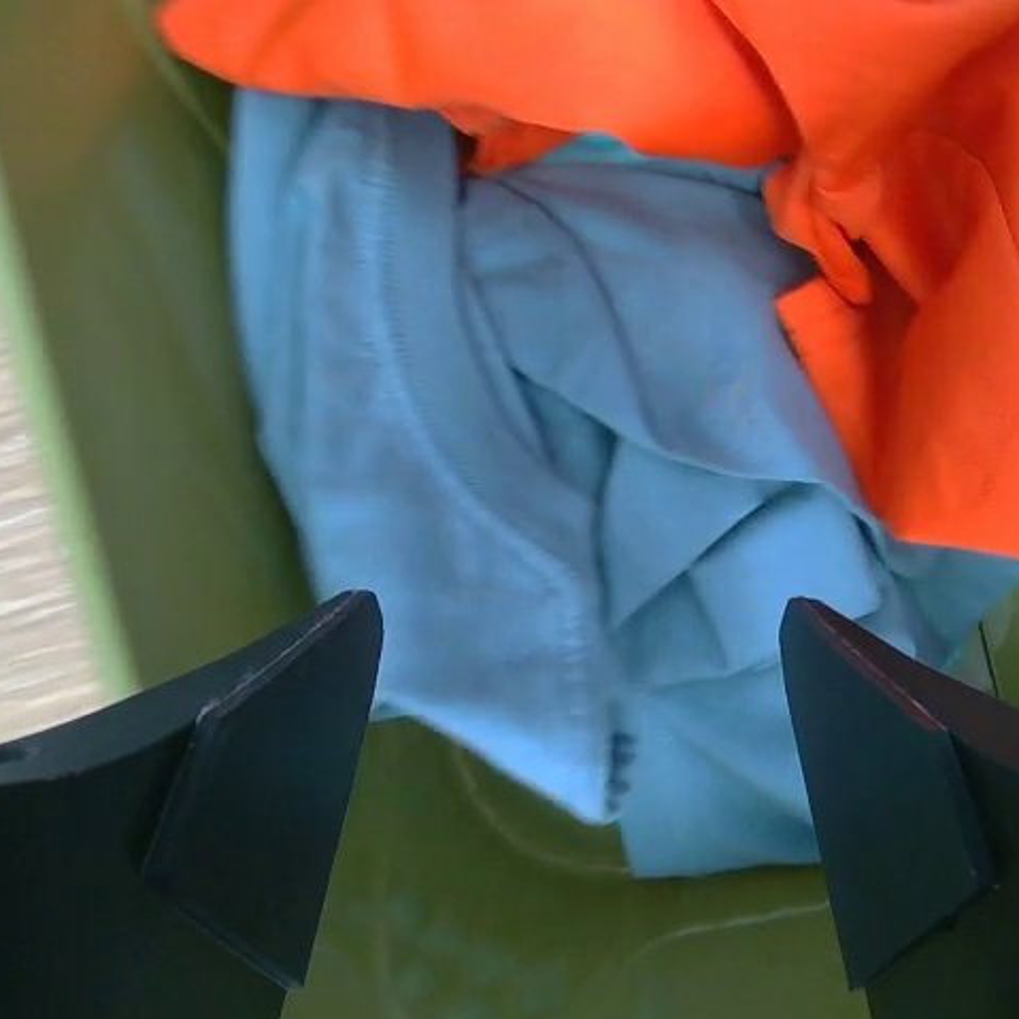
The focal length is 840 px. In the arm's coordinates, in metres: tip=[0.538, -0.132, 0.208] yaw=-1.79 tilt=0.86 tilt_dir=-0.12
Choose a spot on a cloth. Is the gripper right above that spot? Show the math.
Cloth: at (1009, 330)
Where the gripper would land: (616, 564)
Error right in the picture ≈ 0.096 m
Error up in the picture ≈ 0.061 m
Picture right, in the arm's axes = (cos(yaw), sin(yaw)) = (cos(-1.79), sin(-1.79)) = (-0.217, -0.976)
Picture up, in the arm's axes = (-sin(yaw), cos(yaw)) = (0.976, -0.217)
Move = error right × picture right + error up × picture up = 0.096 × (-0.217, -0.976) + 0.061 × (0.976, -0.217) = (0.039, -0.107) m
New position = tip + move = (0.538, -0.132) + (0.039, -0.107) = (0.577, -0.239) m
Distance to move = √(0.039² + (-0.107)²) = 0.114 m
Lined up (within 0.02 m)? 0.114 ≥ 0.02, so no
